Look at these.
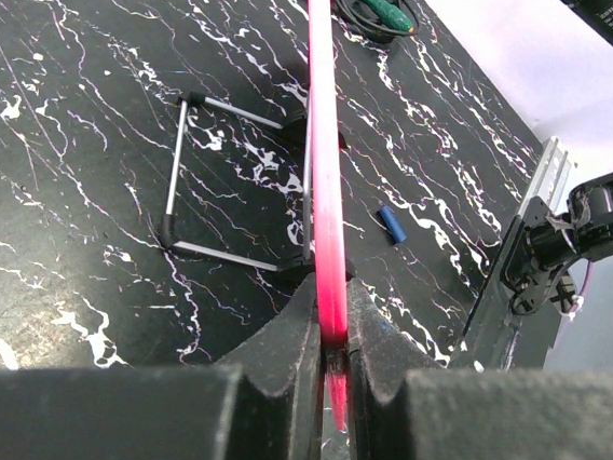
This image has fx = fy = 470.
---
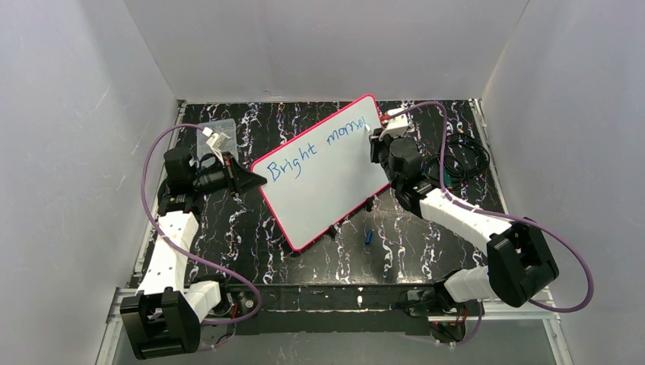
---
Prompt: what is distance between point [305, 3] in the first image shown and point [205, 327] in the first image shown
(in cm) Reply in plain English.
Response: roughly 42.6cm

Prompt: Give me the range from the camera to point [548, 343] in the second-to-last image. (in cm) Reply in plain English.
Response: Maybe 57.2cm.

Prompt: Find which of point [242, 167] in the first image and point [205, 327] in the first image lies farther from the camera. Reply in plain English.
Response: Point [242, 167] in the first image is farther.

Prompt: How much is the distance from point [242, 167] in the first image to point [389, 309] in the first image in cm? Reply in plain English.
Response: 19.6cm or so.

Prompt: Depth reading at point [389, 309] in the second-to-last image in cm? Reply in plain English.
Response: Estimated at 45.8cm.

